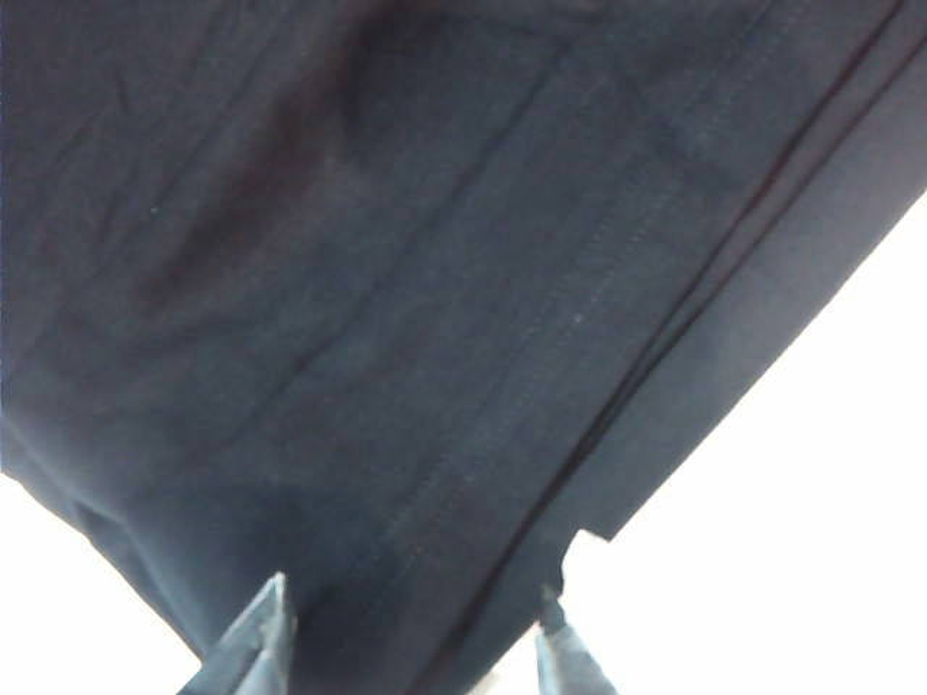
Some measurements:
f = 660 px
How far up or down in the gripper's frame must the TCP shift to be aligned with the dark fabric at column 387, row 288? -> up by 2.4 centimetres
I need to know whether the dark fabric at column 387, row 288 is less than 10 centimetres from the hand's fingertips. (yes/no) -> yes
